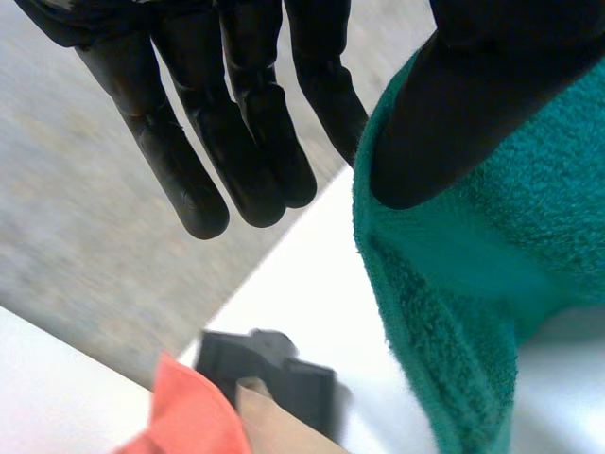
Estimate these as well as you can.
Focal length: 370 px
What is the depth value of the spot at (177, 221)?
69.9 centimeters
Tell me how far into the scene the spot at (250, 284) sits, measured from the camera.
73.5 centimeters
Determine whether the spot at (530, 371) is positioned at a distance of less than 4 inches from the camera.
no
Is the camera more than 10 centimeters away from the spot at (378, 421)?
yes
